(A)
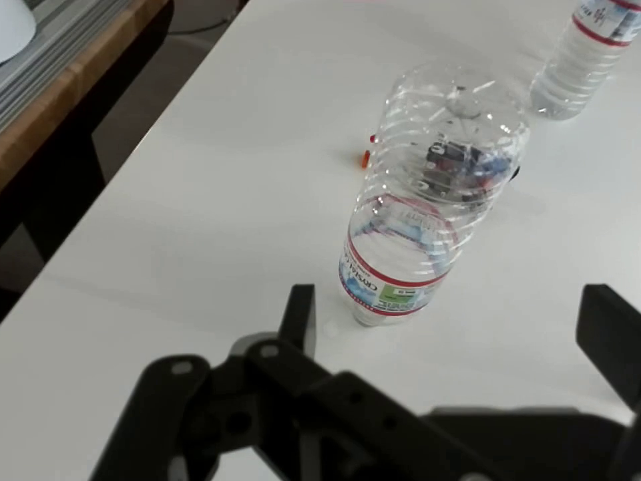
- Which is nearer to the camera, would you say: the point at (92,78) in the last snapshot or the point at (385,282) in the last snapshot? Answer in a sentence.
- It's the point at (385,282) in the last snapshot.
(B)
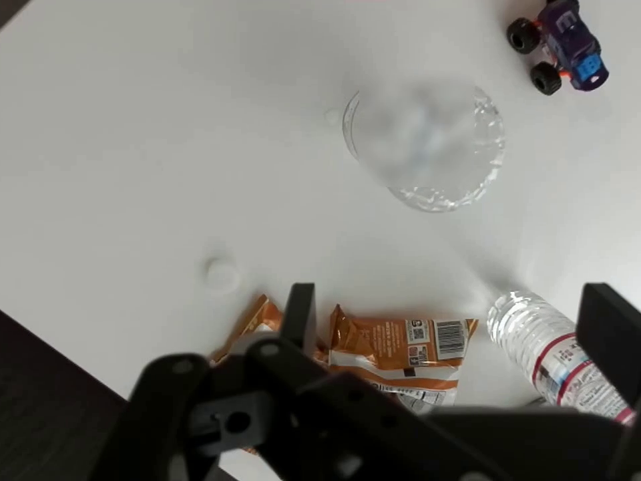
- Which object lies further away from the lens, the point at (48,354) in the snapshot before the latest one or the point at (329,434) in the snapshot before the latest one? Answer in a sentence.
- I think the point at (48,354) in the snapshot before the latest one.
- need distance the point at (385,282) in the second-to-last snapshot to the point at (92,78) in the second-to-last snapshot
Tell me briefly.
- ~45.1 cm
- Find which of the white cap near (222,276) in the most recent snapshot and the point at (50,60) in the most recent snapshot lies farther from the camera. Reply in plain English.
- Looks like the white cap near (222,276) in the most recent snapshot.
